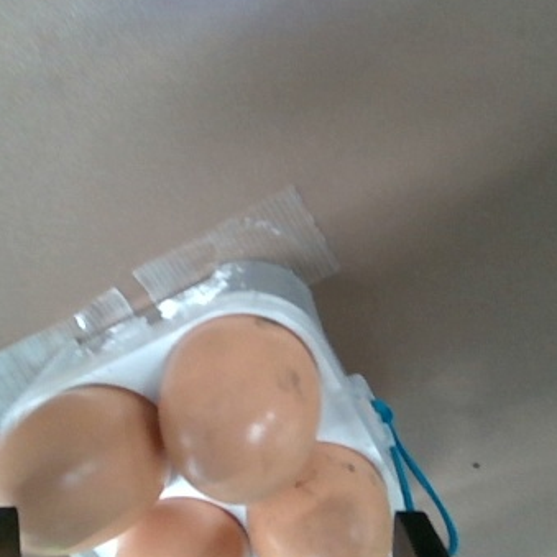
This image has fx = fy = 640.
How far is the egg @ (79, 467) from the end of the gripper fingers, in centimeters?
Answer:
3.7cm
